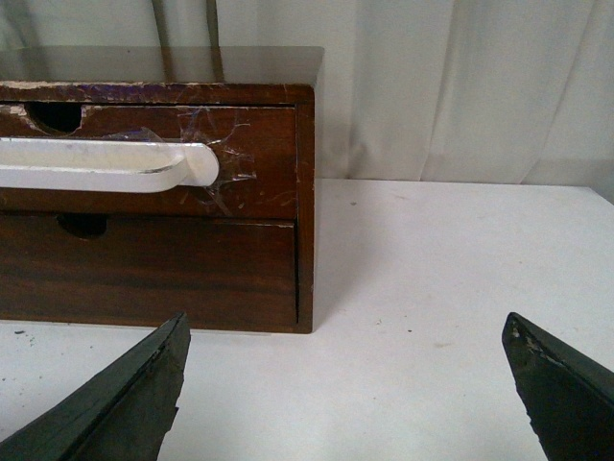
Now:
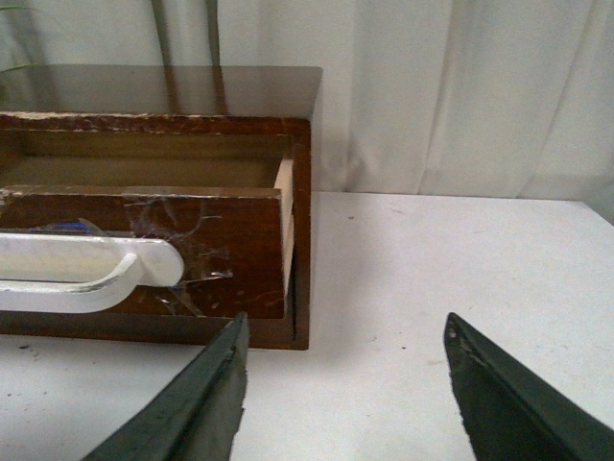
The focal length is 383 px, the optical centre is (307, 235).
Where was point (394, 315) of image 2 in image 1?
[399, 298]
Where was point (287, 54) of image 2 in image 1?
[287, 35]
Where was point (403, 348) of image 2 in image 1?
[409, 331]
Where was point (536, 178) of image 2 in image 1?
[542, 163]
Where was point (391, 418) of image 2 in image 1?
[398, 400]
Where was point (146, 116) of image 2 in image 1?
[141, 84]
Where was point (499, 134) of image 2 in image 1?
[504, 118]
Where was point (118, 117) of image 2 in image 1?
[112, 85]
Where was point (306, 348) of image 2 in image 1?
[309, 332]
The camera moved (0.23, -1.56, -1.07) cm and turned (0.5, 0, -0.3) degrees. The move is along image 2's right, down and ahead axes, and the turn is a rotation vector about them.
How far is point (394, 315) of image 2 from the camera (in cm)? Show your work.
In image 1: (399, 298)
Lens distortion: small
Without the rotation = (399, 298) rotated by (-0.5, 0, 0.3) degrees = (399, 302)
Disparity in y = 302 - 315 = -13 px
Pixels from centre = 302 - 235 = 67 px
Depth = (focal length * move down - pixels from centre * move ahead) / disparity = (383 * (-1.56) - 67 * (-1.07)) / (-13) = (-597.48 - (-71.69)) / (-13) = -525.79 / (-13) = 40.4 cm
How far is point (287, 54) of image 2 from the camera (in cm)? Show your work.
In image 1: (287, 35)
Lens distortion: small
Without the rotation = (287, 35) rotated by (-0.5, 0, 0.3) degrees = (288, 39)
Disparity in y = 39 - 54 = -15 px
Pixels from centre = 39 - 235 = -196 px
Depth = (focal length * move down - pixels from centre * move ahead) / disparity = (383 * (-1.56) - (-196) * (-1.07)) / (-15) = (-597.48 - 209.72) / (-15) = -807.2 / (-15) = 53.8 cm
